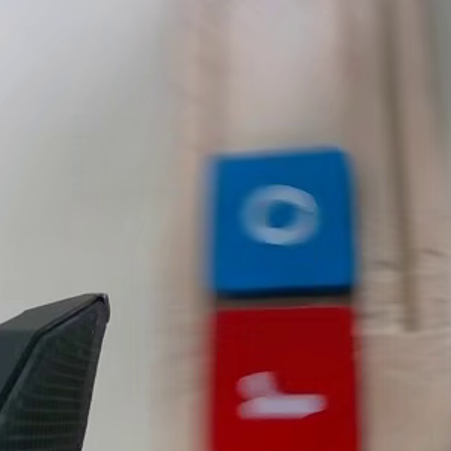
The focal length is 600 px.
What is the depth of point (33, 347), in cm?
7.3
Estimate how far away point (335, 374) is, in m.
0.129
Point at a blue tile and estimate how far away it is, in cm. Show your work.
Position in the image: (281, 219)
Endpoints: (212, 225), (352, 218)
Apparent span = √((352 - 212)² + (225 - 218)²) = 140 px
Physical span ≈ 3.4 cm
Distance from the camera = focal length · physical span / apparent span = 600 · 3.4 / 140 = 14.6 cm
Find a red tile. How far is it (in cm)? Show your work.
Position in the image: (284, 408)
Endpoints: (211, 386), (356, 386)
Apparent span = 356 - 211 = 145 px
Physical span ≈ 3.2 cm
Distance from the camera = focal length · physical span / apparent span = 600 · 3.2 / 145 = 13.2 cm
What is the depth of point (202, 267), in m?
0.149
